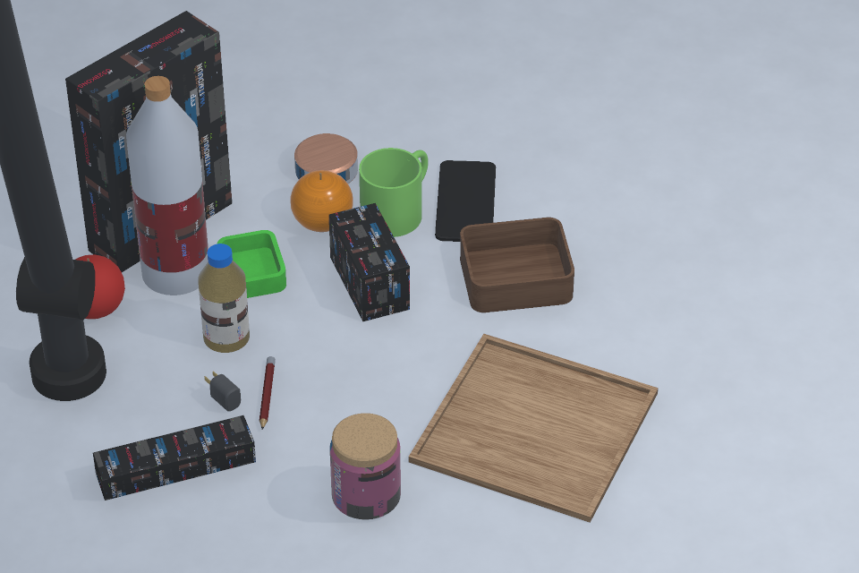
### Can you tell how far the charger at column 224, row 391 is from the camera, in m? Tell me briefly.
The charger at column 224, row 391 sits about 2.89 metres away.

### How far do you reckon the box at column 114, row 109 is from the mug at column 394, row 186, in m? Tell me briefly.
The distance is about 0.44 metres.

### What distance is the can at column 327, row 156 from the camera at, in m? Tell me briefly.
3.21 metres from the camera.

### Distance of the mug at column 394, row 186 from the lens, in m? Tell me briefly.
Depth: 3.18 metres.

### Estimate, in the real 3D scene, the distance from the charger at column 224, row 391 to the can at column 327, row 156. Measure in m. Tell me briefly.
approx 0.45 metres

### camera to the box at column 114, row 109 distance pls
Measure in m. Tell me briefly.
Its depth is about 2.92 metres.

